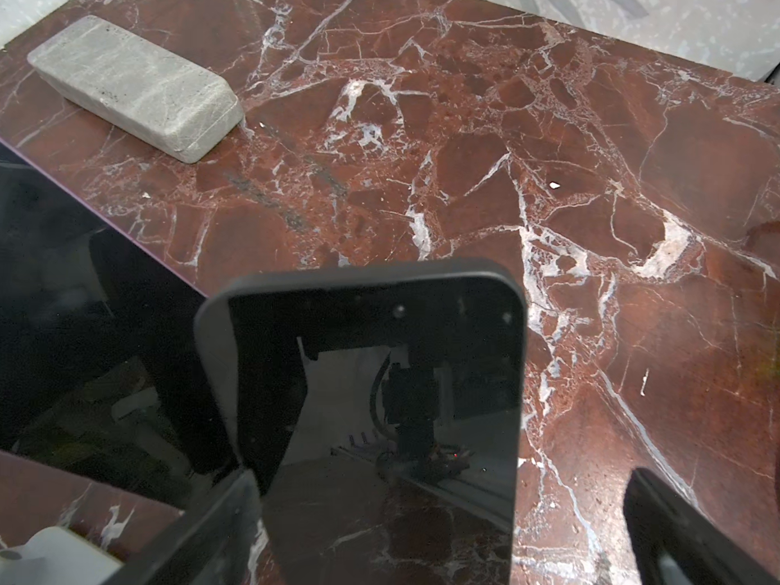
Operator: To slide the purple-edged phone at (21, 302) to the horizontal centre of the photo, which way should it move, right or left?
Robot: right
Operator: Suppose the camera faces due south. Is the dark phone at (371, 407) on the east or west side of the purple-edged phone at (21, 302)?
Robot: west
